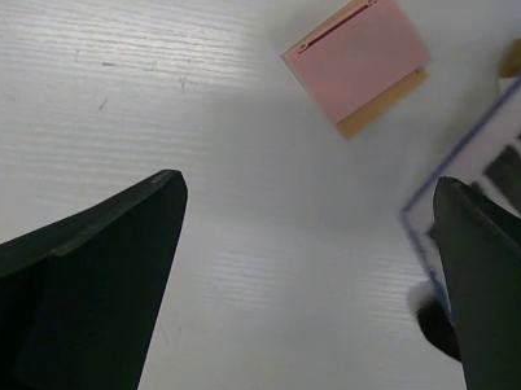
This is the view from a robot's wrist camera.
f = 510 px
Hey, how wide's the pink square sponge in millimetres? -> About 74 mm.
Depth reading at the pink square sponge in millimetres? -> About 302 mm.
